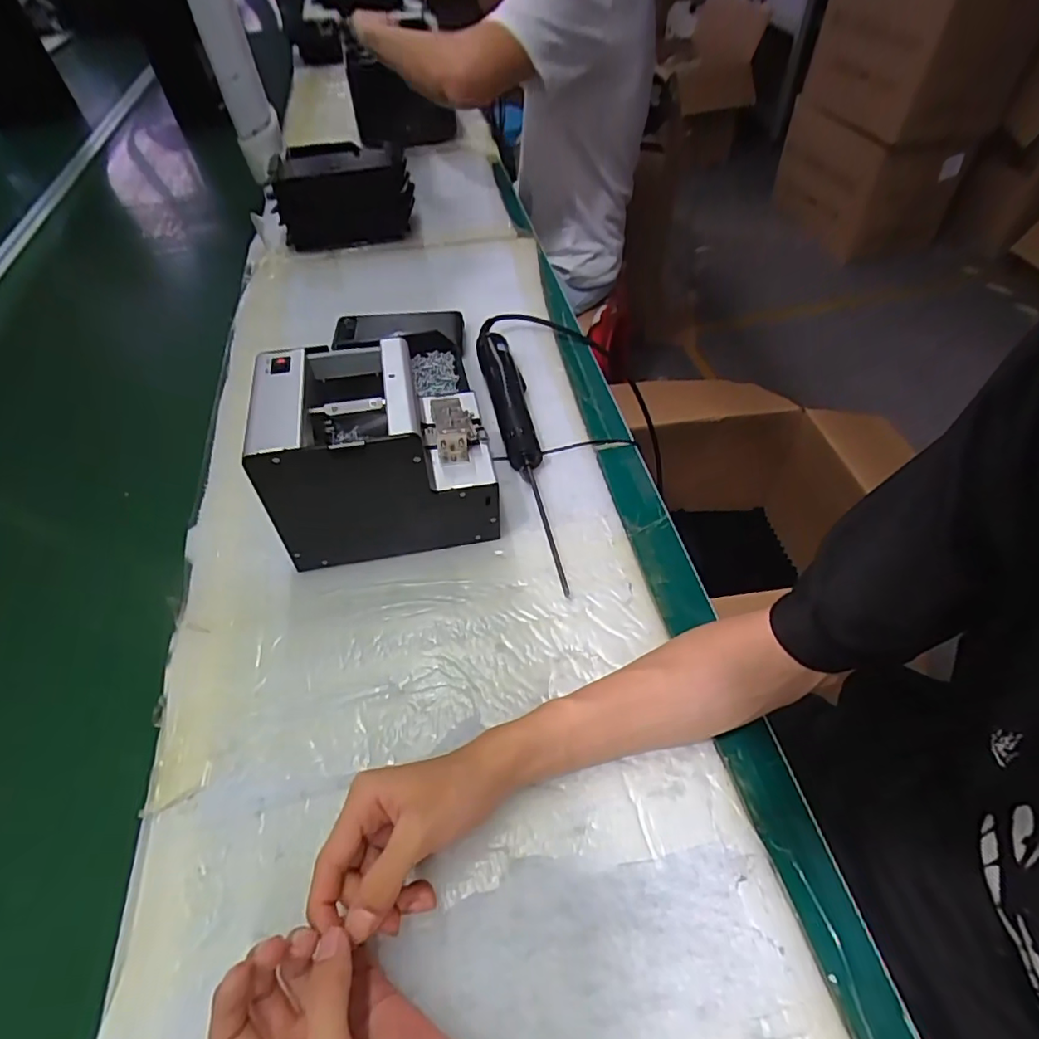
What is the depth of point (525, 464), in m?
0.55
